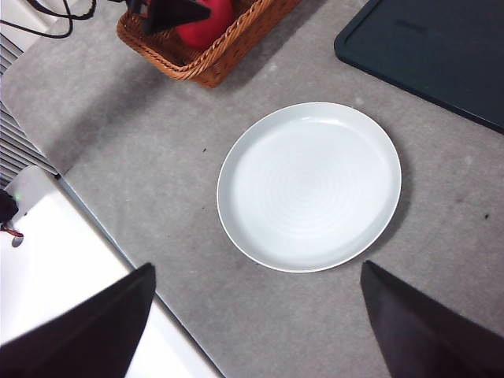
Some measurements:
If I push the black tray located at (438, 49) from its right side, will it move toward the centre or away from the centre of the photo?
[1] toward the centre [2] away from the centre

1

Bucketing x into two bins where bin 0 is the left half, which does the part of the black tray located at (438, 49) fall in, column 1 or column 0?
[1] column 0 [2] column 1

2

